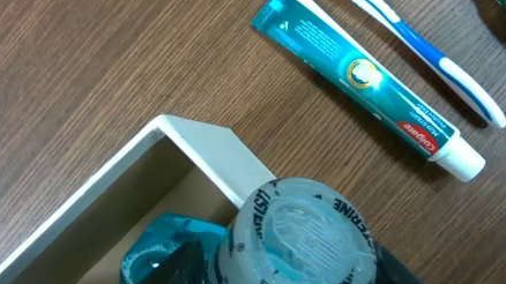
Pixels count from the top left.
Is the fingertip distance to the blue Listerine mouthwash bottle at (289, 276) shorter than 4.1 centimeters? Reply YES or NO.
YES
